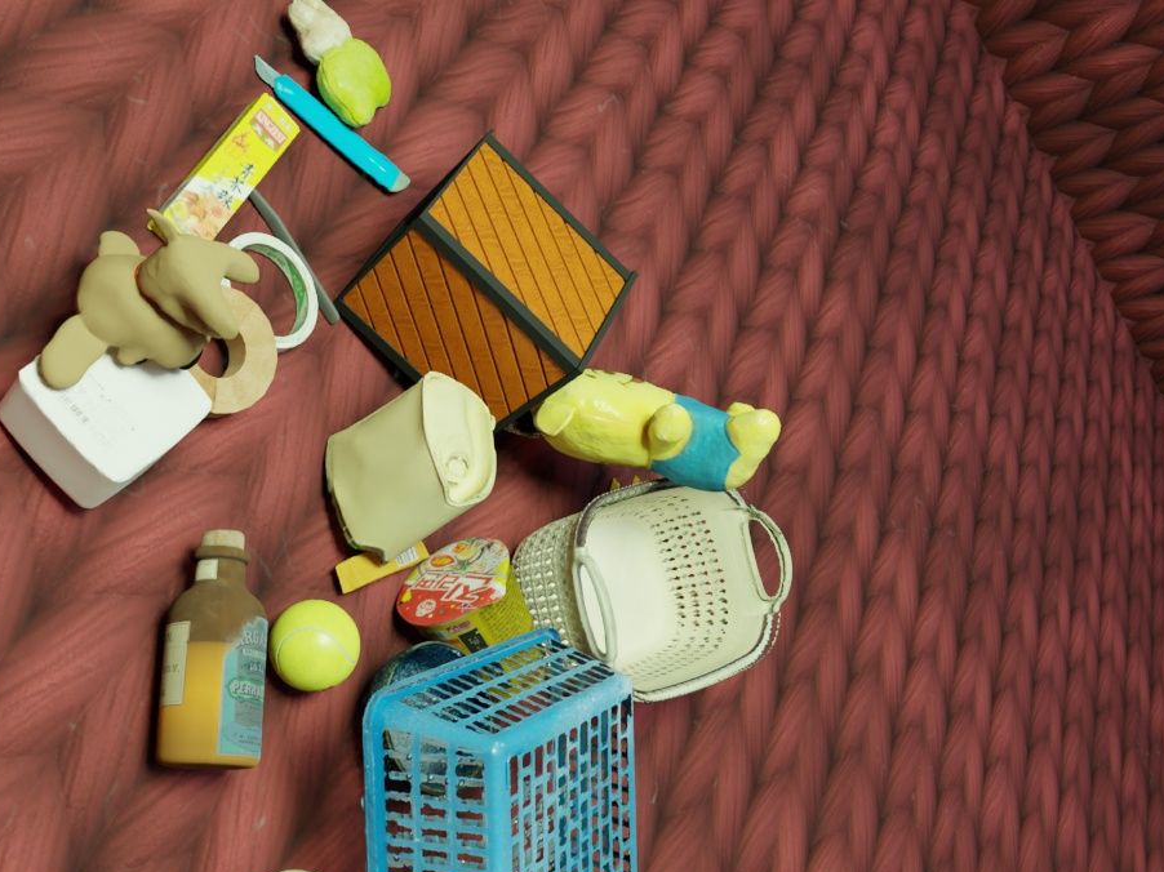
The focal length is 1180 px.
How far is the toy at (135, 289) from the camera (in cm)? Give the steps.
Edge pixels: (155, 210), (63, 389)
True size ≈ 12.5 cm
Apparent size = √((155 - 63)² + (389 - 210)²) = 201 px
Distance = focal length · true size / apparent size = 1180 · 12.5 / 201 = 73.4 cm
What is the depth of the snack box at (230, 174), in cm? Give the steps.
Edge pixels: (280, 104), (179, 230)
True size ≈ 12.3 cm
Apparent size = √((280 - 179)² + (230 - 104)²) = 161 px
Distance = focal length · true size / apparent size = 1180 · 12.3 / 161 = 90.1 cm
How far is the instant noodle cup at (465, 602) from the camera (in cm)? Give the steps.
Edge pixels: (398, 615), (514, 573)
True size ≈ 10.1 cm
Apparent size = √((514 - 398)² + (615 - 573)²) = 123 px
Distance = focal length · true size / apparent size = 1180 · 10.1 / 123 = 96.9 cm
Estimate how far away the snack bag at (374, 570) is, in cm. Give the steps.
Edge pixels: (336, 580), (424, 543)
True size ≈ 7.6 cm
Apparent size = √((424 - 336)² + (580 - 543)²) = 95 px
Distance = focal length · true size / apparent size = 1180 · 7.6 / 95 = 94.4 cm
